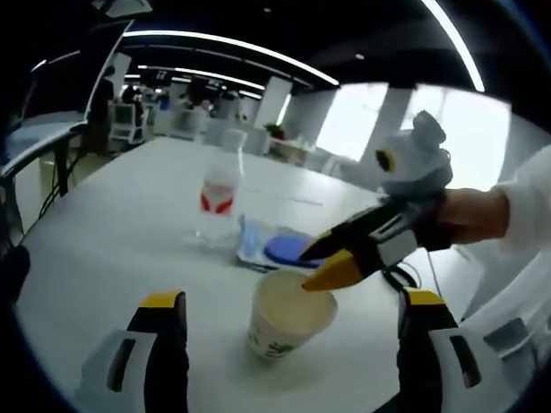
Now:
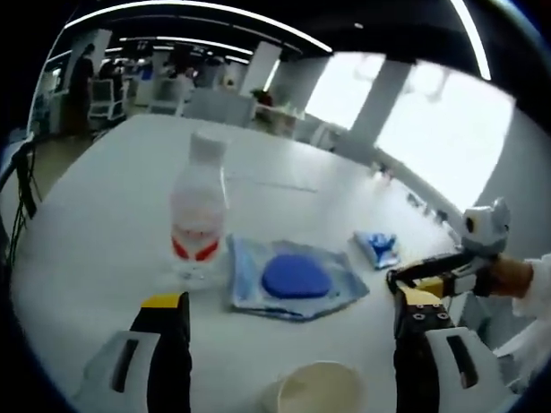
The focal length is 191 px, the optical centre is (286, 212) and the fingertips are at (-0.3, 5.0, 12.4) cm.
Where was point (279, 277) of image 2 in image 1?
[279, 248]
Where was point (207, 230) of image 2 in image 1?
[229, 186]
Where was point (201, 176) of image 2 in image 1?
[224, 158]
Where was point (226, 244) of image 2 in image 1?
[238, 223]
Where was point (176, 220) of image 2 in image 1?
[207, 179]
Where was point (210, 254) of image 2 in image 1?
[226, 209]
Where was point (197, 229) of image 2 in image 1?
[221, 186]
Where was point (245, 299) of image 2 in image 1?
[249, 257]
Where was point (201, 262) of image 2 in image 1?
[219, 214]
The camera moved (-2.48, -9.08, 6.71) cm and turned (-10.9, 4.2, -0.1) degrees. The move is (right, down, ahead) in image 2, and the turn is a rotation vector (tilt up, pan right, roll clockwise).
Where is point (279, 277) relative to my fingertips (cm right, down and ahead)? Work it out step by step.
Match in image 1: (279, 248)
Lens distortion: small
Corrected for the turn = (279, 248) rotated by (10.9, -4.2, 0.1) degrees = (265, 211)
Shift in y = 211 − 277 = -66 px
Pixels from centre = 211 − 212 = -1 px
Depth = (focal length × move down − pixels from centre × move ahead) ÷ shift = (191 × (-9.08) − (-1) × 6.71) ÷ (-66) = (-1734.28 − (-6.71)) ÷ (-66) = -1727.57 ÷ (-66) = 26.2 cm
Right of the camera ≈ -1.0 cm
Down from the camera ≈ 9.3 cm
From the fingertips = (right, down, depth) − fingertips = (-1.0, 9.3, 26.2) − (-0.3, 5.0, 12.4) = (-0.7, 4.3, 13.8) cm
Between the fingers? no
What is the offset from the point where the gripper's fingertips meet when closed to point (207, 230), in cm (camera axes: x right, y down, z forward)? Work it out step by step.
Match in image 1: (229, 186)
Lens distortion: small
Corrected for the turn = (229, 186) rotated by (10.9, -4.2, 0.1) degrees = (210, 146)
Shift in y = 146 − 230 = -84 px
Pixels from centre = 146 − 212 = -66 px
Depth = (focal length × move down − pixels from centre × move ahead) ÷ shift = (191 × (-9.08) − (-66) × 6.71) ÷ (-84) = (-1734.28 − (-442.86)) ÷ (-84) = -1291.42 ÷ (-84) = 15.4 cm
Right of the camera ≈ -6.8 cm
Down from the camera ≈ 1.6 cm
From the fingertips = (right, down, depth) − fingertips = (-6.8, 1.6, 15.4) − (-0.3, 5.0, 12.4) = (-6.5, -3.4, 3.0) cm
Between the fingers? no
